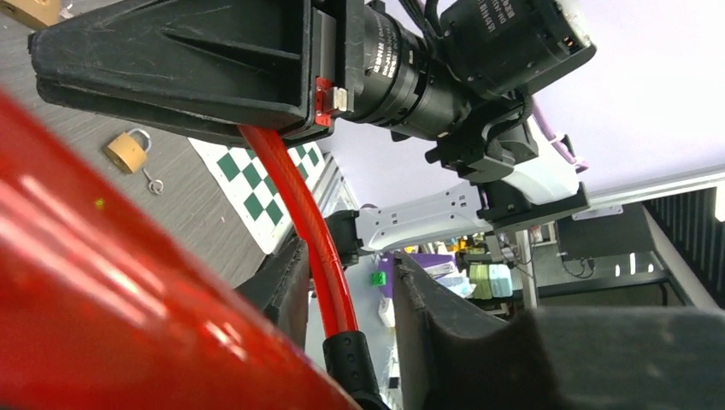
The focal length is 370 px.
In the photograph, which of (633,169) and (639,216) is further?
(639,216)

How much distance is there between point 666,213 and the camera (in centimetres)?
447.2

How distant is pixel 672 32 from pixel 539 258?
60.4cm

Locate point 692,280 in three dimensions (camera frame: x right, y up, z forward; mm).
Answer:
(3661, -830, 4061)

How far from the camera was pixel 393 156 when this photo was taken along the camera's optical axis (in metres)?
0.892

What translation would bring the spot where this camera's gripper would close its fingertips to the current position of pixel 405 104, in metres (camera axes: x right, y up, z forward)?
(0.026, 0.073, 0.050)

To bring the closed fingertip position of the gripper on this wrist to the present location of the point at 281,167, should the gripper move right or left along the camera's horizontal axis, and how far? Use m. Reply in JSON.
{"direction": "left", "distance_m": 0.028}

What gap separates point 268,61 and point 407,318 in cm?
10.7

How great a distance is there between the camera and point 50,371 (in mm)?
31

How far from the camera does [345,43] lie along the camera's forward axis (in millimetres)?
149

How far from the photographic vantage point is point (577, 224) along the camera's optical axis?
98.1 cm

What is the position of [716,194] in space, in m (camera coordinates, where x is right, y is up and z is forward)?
(3.427, 0.113, 3.539)

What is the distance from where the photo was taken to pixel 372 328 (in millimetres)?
895

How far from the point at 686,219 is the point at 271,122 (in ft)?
17.659

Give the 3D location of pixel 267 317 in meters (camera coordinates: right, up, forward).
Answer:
(-0.019, -0.022, 0.073)

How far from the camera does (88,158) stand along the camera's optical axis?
1.228 feet

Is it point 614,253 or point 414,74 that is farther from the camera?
point 614,253

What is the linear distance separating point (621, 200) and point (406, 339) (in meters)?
0.929

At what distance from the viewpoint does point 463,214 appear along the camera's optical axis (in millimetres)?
516

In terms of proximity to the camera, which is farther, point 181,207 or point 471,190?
point 471,190

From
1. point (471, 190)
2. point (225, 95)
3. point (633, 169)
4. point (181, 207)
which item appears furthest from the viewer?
point (633, 169)

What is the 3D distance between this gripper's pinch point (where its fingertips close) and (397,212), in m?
0.423

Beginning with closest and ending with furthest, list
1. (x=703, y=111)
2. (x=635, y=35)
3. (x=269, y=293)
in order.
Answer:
(x=269, y=293) → (x=635, y=35) → (x=703, y=111)

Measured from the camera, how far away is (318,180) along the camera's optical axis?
0.823m

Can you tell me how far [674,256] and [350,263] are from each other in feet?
17.287

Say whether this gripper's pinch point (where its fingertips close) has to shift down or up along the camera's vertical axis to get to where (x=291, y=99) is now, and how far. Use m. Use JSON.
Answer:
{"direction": "up", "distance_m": 0.059}

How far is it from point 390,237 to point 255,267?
8.34 inches
